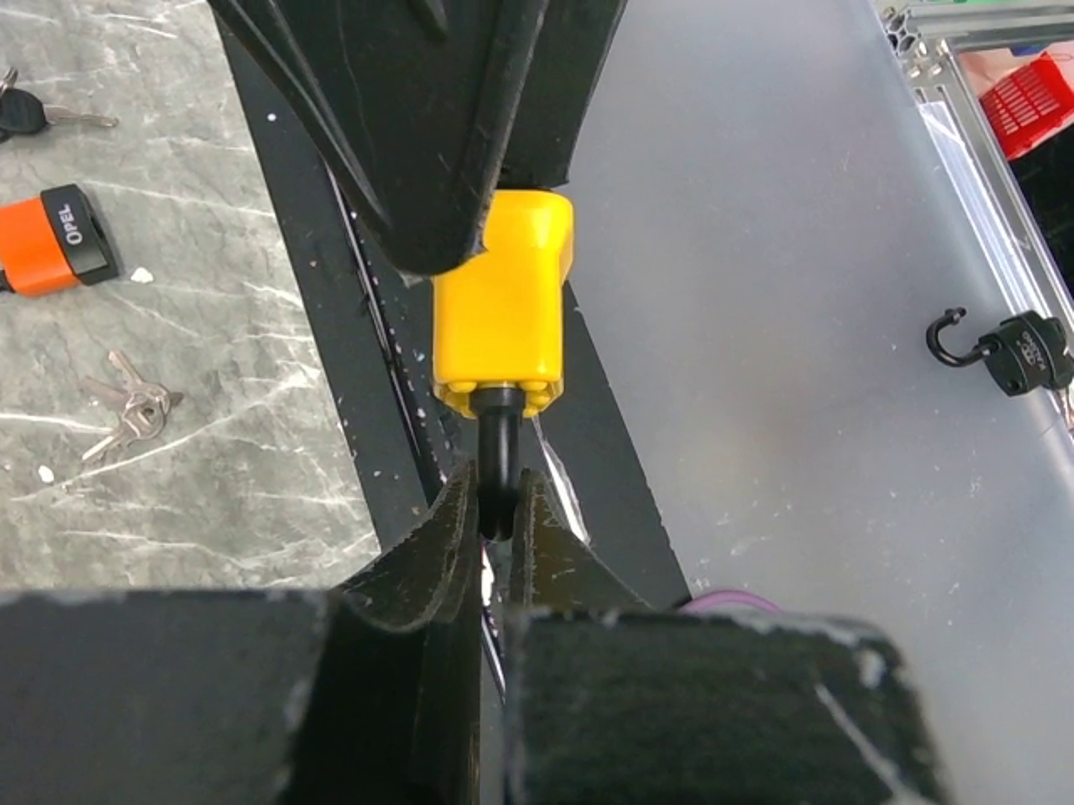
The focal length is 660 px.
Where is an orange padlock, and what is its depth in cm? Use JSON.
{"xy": [54, 244], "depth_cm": 30.3}
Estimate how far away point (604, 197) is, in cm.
43.2
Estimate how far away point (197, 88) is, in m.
0.364
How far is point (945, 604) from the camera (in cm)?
44.7
